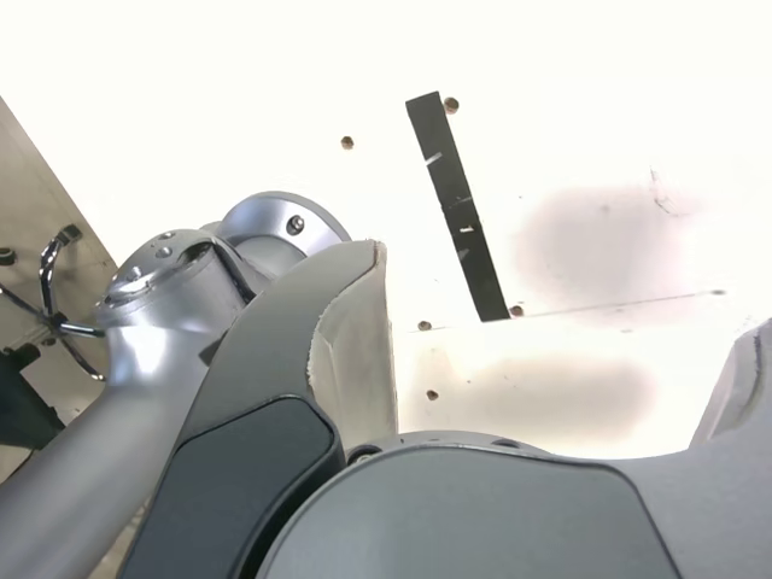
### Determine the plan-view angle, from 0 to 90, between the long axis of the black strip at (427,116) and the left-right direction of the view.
About 68°.

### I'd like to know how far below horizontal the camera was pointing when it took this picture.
About 53°.

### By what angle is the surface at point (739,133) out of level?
About 0°.

